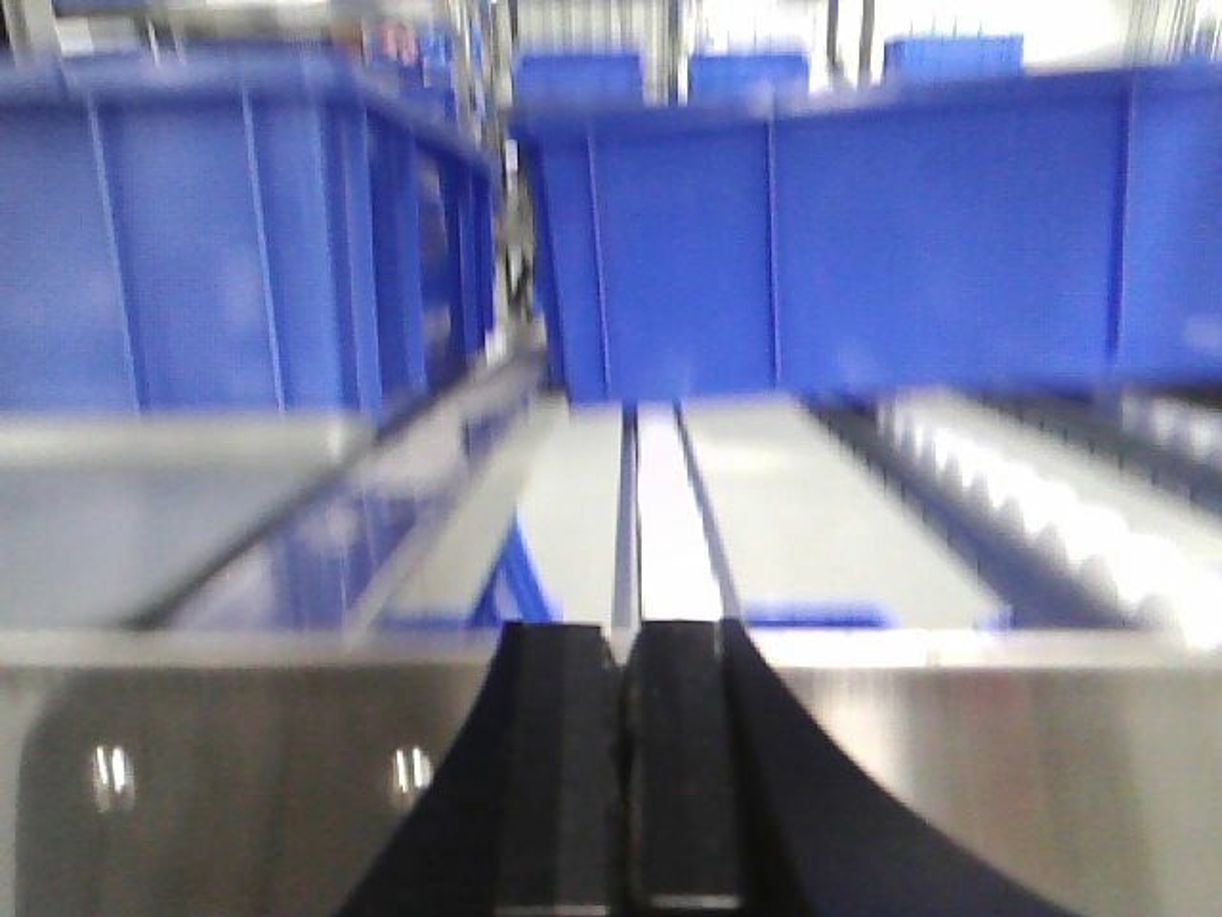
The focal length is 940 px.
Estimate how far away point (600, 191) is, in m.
0.540
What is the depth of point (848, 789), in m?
0.077
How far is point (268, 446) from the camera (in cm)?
40.3
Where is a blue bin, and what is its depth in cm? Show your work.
Location: (222, 239)
Endpoints: (246, 52), (246, 407)
Span in the image = 407 - 52 = 355 px
Physical span: about 14.6 cm
Distance from the camera = focal length * physical span / span in the image = 940 * 14.6 / 355 = 38.7 cm
